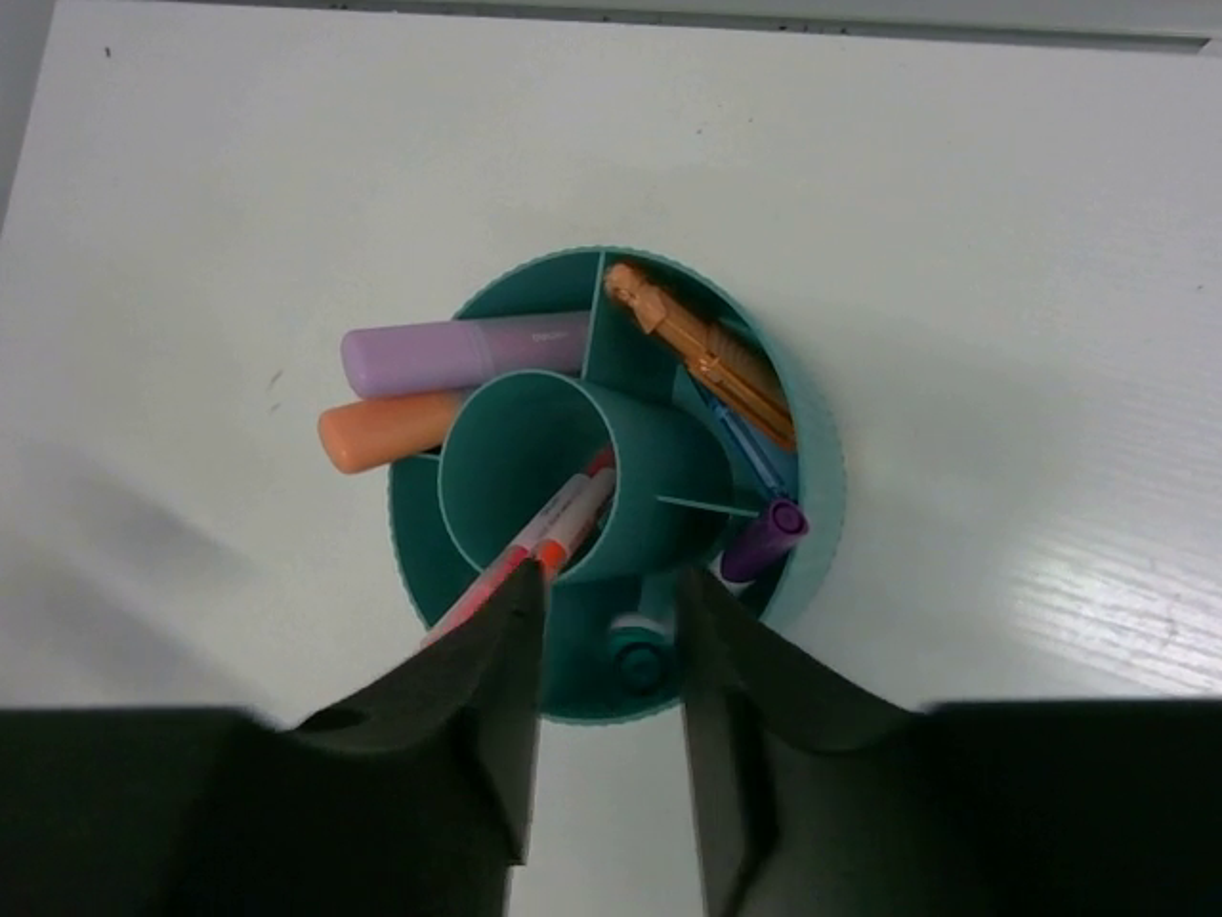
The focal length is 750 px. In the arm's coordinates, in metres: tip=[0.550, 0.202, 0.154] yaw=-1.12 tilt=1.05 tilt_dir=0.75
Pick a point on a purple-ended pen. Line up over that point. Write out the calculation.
Purple-ended pen: pixel (392, 362)
Where the gripper would land: (802, 567)
Error right in the image ≈ -0.099 m
Error up in the image ≈ 0.066 m
Image right, in the arm's axes = (cos(yaw), sin(yaw)) = (cos(-1.12), sin(-1.12)) = (0.436, -0.900)
Image up, in the arm's axes = (-sin(yaw), cos(yaw)) = (0.900, 0.436)
Move = error right × image right + error up × image up = -0.099 × (0.436, -0.900) + 0.066 × (0.900, 0.436) = (0.016, 0.118) m
Goal = tip + move = (0.550, 0.202) + (0.016, 0.118) = (0.566, 0.320) m
Length of the move = √(0.016² + 0.118²) = 0.119 m
Lined up to begin with (within 0.02 m)? 0.119 ≥ 0.02, so no
